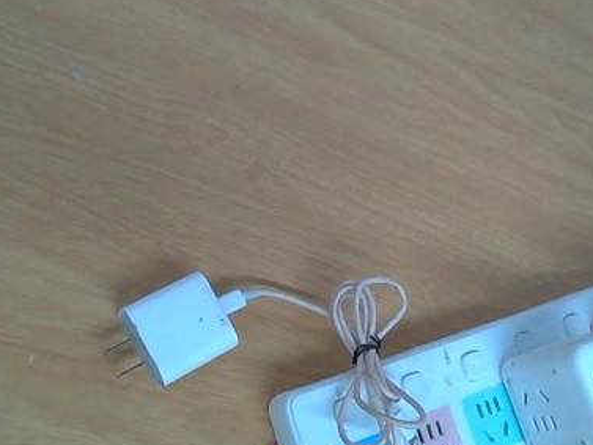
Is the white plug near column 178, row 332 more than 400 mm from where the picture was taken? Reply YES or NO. NO
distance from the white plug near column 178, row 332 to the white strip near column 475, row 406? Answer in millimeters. 168 mm
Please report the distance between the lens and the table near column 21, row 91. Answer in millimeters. 322 mm
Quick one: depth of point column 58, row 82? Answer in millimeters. 332 mm
